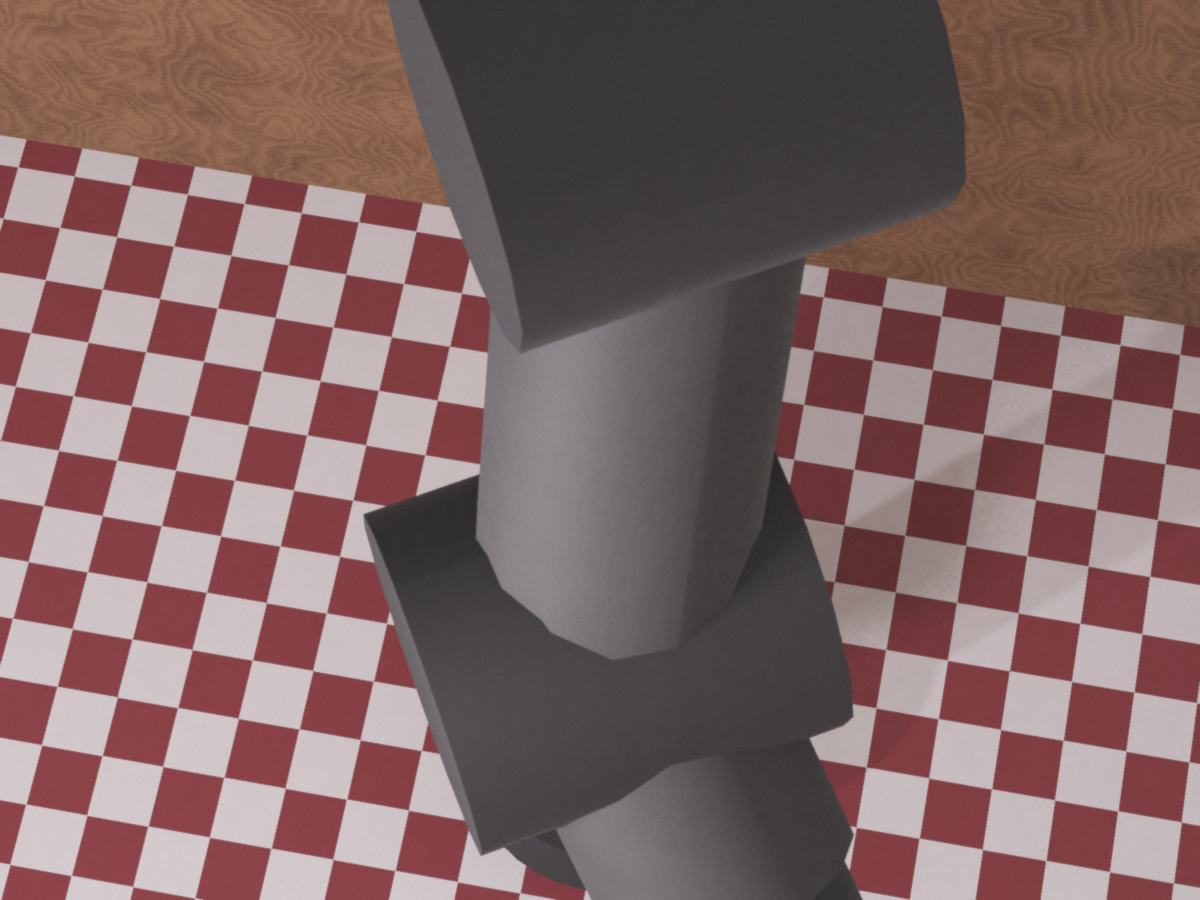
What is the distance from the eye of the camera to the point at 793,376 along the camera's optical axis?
1.275 meters

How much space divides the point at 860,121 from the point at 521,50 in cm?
6.1

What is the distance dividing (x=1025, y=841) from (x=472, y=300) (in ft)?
0.973

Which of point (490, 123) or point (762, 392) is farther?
point (762, 392)

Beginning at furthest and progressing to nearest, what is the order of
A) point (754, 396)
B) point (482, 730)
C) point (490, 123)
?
point (482, 730) → point (754, 396) → point (490, 123)

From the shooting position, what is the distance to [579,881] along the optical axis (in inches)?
46.71

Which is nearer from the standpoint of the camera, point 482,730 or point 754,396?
point 754,396

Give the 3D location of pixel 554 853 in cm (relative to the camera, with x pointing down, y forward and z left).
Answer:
(14.1, 117.1, 1.6)

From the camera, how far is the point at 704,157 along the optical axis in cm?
58.4

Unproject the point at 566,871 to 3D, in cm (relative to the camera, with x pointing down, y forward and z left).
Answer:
(14.8, 117.9, 1.2)

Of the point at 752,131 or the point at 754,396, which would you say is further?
the point at 754,396

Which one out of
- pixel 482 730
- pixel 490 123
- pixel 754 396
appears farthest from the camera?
pixel 482 730

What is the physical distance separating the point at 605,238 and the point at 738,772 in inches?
6.88

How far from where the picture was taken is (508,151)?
0.575m

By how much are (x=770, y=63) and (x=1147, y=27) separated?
0.531 meters

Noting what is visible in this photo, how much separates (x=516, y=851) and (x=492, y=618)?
1.660 feet

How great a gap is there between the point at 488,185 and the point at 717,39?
47mm

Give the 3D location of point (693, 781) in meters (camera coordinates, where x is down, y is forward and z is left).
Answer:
(0.071, 0.718, -0.020)

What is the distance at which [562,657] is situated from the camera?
0.696 metres

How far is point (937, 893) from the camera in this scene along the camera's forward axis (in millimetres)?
1196

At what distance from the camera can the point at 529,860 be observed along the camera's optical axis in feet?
3.899

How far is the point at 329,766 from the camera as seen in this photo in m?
1.220

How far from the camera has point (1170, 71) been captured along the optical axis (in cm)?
110.8
